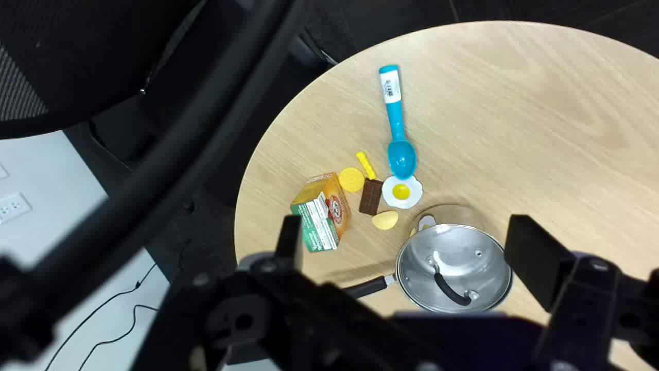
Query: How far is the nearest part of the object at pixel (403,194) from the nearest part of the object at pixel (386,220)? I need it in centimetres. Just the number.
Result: 1.3
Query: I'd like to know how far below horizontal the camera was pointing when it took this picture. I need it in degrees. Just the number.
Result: 62
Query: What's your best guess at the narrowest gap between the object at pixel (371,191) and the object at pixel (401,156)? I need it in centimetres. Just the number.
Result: 4.1
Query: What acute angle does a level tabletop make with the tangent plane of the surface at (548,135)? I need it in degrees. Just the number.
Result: 0
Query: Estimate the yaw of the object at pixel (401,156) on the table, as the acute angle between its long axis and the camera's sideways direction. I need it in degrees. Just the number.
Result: 81
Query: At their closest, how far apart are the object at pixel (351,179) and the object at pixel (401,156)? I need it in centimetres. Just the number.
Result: 5.9
